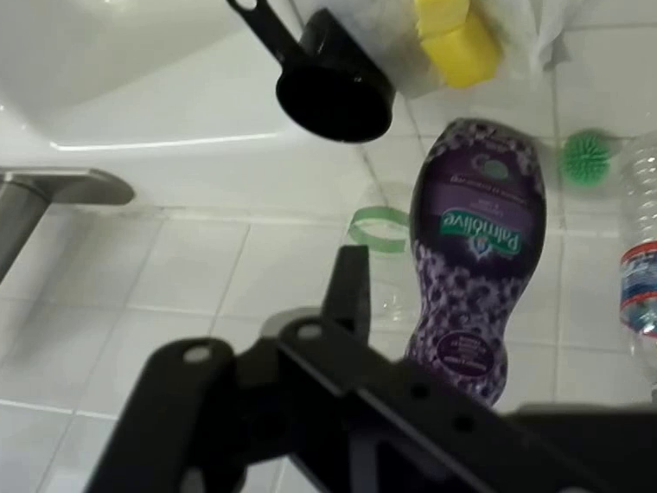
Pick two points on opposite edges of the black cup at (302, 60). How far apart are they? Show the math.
Real span: about 5.5 cm
Opposite edges: (276, 84), (341, 26)
Apparent span = sqrt((341 - 276)^2 + (84 - 26)^2) = 87 px
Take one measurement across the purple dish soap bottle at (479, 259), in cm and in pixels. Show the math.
Real span: about 8.9 cm
Opposite edges: (409, 241), (532, 274)
Apparent span = sqrt((532 - 409)^2 + (274 - 241)^2) = 127 px
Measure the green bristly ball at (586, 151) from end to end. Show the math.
Real span: about 4.3 cm
Opposite edges: (584, 186), (588, 129)
Apparent span = sqrt((588 - 584)^2 + (186 - 129)^2) = 57 px
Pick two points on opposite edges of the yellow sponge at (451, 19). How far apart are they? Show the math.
Real span: about 3.9 cm
Opposite edges: (416, 34), (478, 9)
Apparent span = sqrt((478 - 416)^2 + (34 - 9)^2) = 67 px
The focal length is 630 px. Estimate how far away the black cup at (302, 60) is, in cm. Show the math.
Distance from the camera = focal length * real span / apparent span = 630 * 5.5 / 87 = 39.8 cm
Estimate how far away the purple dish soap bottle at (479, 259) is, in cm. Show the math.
Distance from the camera = focal length * real span / apparent span = 630 * 8.9 / 127 = 44.1 cm
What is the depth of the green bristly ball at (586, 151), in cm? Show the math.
Distance from the camera = focal length * real span / apparent span = 630 * 4.3 / 57 = 47.5 cm
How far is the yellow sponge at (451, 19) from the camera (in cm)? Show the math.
Distance from the camera = focal length * real span / apparent span = 630 * 3.9 / 67 = 36.7 cm
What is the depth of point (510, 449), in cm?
7.8
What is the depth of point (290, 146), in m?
0.57
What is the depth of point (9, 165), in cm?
69.0
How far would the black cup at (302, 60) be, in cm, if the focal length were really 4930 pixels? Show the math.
Distance from the camera = focal length * real span / apparent span = 4930 * 5.5 / 87 = 311.7 cm
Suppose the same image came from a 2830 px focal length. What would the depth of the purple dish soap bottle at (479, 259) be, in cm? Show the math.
Distance from the camera = focal length * real span / apparent span = 2830 * 8.9 / 127 = 198.3 cm
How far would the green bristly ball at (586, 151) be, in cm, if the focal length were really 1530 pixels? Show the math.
Distance from the camera = focal length * real span / apparent span = 1530 * 4.3 / 57 = 115.4 cm
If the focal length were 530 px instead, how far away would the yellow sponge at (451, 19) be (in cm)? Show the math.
Distance from the camera = focal length * real span / apparent span = 530 * 3.9 / 67 = 30.9 cm
